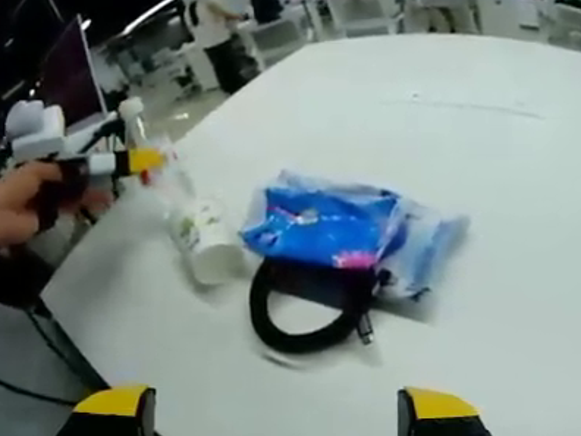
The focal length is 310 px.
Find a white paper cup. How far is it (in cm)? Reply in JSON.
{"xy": [200, 231], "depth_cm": 30.4}
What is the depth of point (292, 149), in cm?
47.2
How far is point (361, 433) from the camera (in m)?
0.181
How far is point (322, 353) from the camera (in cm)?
23.6
